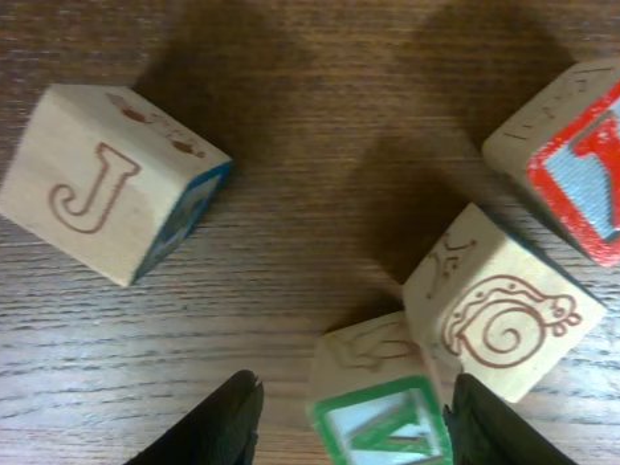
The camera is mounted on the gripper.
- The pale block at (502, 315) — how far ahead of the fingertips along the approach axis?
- It's 0.5 centimetres.
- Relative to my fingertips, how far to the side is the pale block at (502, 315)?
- Something like 3.2 centimetres to the right.
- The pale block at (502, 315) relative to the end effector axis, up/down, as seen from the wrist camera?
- Jog 1.8 centimetres up.
